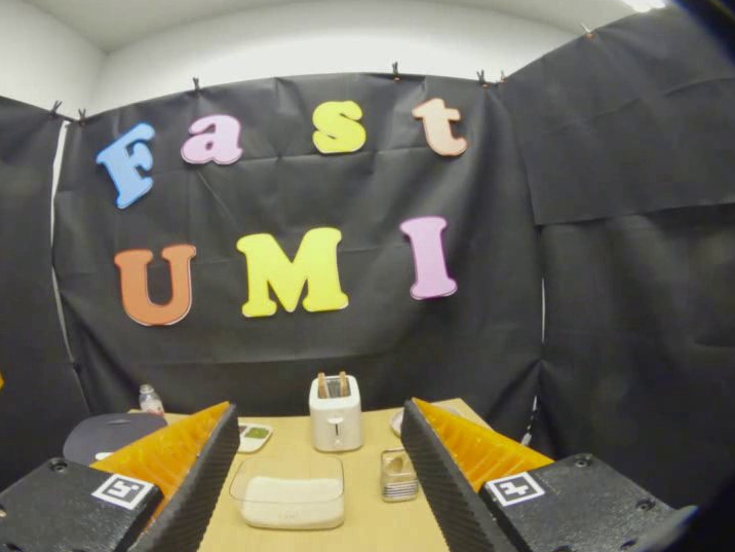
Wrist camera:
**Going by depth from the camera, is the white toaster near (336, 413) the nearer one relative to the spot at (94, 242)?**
Yep.

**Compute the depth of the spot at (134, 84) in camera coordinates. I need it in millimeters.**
~1166 mm.

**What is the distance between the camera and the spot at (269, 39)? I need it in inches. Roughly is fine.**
~52 in.

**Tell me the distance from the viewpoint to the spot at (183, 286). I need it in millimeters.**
~1010 mm.

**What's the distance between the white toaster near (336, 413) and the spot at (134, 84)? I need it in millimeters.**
~2001 mm.

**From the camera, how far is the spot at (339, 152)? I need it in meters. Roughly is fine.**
~1.13 m.

